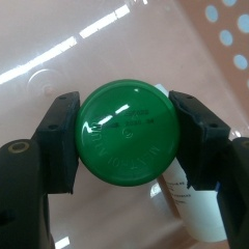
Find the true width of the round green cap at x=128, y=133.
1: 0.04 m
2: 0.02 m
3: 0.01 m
1
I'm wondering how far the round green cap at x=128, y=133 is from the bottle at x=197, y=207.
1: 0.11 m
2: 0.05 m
2
